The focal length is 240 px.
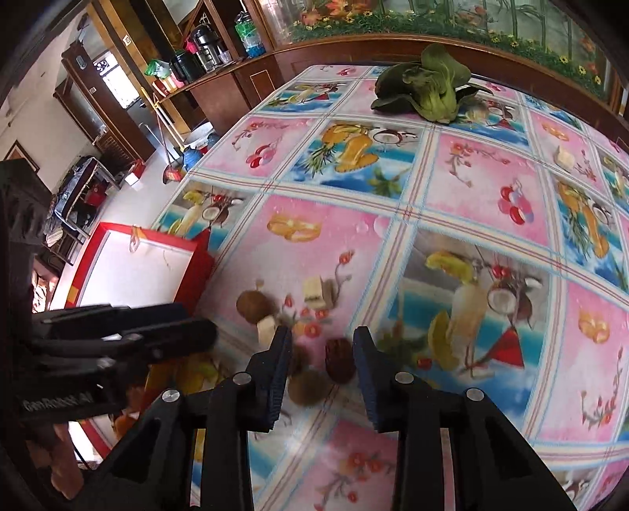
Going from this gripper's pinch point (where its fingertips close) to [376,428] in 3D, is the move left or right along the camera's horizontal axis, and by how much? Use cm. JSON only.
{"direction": "right", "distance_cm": 1.8}

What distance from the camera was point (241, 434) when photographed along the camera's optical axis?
0.054 meters

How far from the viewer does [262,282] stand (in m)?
0.190

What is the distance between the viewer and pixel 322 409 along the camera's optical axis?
0.137 meters

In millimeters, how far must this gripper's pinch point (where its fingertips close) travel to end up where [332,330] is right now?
31

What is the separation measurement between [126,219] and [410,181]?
2.774 m

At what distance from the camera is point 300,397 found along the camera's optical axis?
0.427 ft

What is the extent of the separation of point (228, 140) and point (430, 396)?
379mm

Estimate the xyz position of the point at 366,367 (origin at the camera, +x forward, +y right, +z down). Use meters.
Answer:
(0.087, 0.018, 0.037)

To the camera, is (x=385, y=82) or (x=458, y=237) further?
(x=385, y=82)

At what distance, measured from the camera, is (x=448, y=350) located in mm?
133

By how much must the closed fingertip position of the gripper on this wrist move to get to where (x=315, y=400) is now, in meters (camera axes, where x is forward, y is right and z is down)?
(0.001, -0.004, 0.041)

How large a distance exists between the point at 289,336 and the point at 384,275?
0.086 meters

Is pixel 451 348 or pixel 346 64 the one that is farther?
pixel 346 64

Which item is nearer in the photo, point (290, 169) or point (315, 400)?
point (315, 400)

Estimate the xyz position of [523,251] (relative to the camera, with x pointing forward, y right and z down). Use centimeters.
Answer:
(14.3, 16.3, -1.5)

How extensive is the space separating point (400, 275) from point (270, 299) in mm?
98

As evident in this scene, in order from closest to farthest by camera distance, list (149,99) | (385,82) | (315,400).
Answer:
1. (315,400)
2. (385,82)
3. (149,99)

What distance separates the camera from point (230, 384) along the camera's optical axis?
73 millimetres

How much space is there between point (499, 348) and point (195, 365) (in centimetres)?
22.9

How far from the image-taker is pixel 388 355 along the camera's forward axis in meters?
0.143

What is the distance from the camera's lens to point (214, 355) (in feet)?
0.561

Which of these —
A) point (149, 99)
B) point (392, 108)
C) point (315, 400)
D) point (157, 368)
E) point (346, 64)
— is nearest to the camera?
point (315, 400)

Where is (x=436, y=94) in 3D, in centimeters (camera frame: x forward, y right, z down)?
(19.3, 12.9, -19.7)

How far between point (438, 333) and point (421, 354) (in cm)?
1.8

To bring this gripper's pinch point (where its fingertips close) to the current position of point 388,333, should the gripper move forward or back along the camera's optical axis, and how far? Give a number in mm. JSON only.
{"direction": "forward", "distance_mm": 20}

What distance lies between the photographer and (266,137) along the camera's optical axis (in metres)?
0.293
